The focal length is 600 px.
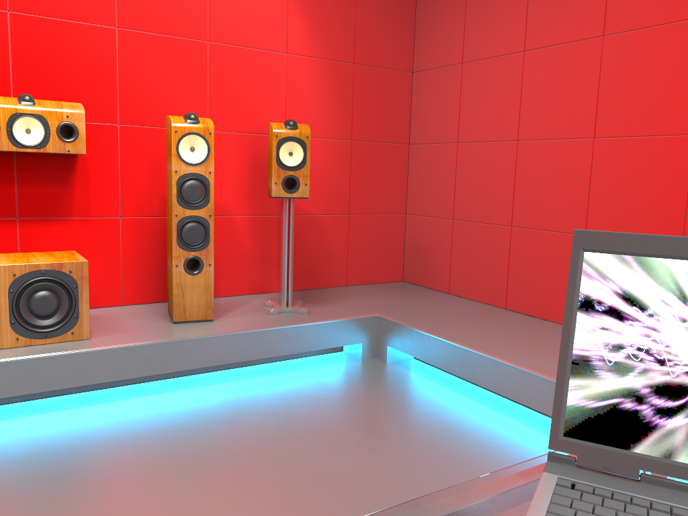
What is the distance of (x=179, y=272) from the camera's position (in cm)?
298

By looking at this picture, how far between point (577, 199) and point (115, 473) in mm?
2522

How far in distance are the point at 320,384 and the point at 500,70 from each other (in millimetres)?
2115

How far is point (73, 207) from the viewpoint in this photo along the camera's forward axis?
315 cm

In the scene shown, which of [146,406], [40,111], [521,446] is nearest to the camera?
[521,446]

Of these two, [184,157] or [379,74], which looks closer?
[184,157]

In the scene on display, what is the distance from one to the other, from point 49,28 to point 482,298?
2838 millimetres

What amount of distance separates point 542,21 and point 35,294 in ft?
9.54

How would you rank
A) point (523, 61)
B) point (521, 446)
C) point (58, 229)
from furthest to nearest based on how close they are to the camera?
1. point (523, 61)
2. point (58, 229)
3. point (521, 446)

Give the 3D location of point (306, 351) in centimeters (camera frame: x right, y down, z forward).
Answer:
(-20, 49, 312)

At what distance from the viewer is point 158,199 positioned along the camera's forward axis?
3.38 m

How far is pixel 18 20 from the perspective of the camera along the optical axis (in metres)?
2.90

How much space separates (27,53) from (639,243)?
3.11 metres

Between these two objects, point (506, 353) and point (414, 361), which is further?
point (414, 361)

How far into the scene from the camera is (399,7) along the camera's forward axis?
4.08m

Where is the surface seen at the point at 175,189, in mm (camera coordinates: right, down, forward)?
(-822, -333, 2911)

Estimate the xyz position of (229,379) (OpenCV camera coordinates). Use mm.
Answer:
(-569, 602, 2958)

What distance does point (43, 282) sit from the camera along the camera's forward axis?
8.39ft

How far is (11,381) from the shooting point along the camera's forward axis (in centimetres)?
238

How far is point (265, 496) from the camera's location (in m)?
1.91

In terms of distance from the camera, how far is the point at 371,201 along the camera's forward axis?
13.7ft

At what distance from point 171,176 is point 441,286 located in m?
1.99

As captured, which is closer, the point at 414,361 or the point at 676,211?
the point at 676,211
